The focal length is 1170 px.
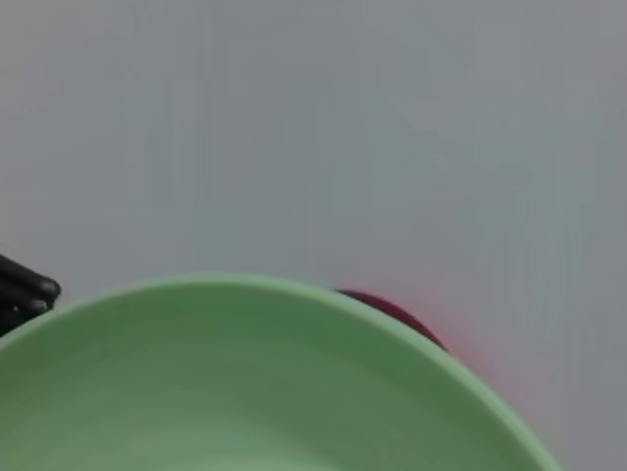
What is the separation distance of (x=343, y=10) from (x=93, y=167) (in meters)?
0.139

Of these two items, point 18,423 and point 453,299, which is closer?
point 18,423

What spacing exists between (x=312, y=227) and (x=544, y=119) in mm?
110

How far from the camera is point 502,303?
46.0cm

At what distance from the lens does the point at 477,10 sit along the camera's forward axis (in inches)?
17.41

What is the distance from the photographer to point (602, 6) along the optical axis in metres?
0.421

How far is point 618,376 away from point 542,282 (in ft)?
0.149

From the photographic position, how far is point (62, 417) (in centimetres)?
27.2

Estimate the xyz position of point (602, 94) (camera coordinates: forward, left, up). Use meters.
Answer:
(0.428, -0.107, 0.052)

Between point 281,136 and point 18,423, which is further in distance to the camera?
point 281,136

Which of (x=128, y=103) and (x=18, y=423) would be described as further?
(x=128, y=103)

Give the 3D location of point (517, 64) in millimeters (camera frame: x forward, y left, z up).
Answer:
(439, -77, 65)

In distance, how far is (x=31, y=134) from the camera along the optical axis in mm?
535

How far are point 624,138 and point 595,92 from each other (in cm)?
2.0

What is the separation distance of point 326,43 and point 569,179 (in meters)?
0.113

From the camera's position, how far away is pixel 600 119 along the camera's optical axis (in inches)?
16.92

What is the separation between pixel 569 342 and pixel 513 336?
2.2 centimetres

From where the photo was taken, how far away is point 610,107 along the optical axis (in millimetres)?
428

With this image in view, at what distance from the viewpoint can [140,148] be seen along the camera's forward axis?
20.35 inches

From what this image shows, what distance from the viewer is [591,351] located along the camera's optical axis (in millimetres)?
450

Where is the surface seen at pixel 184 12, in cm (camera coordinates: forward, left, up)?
(49.7, 5.5, 9.5)
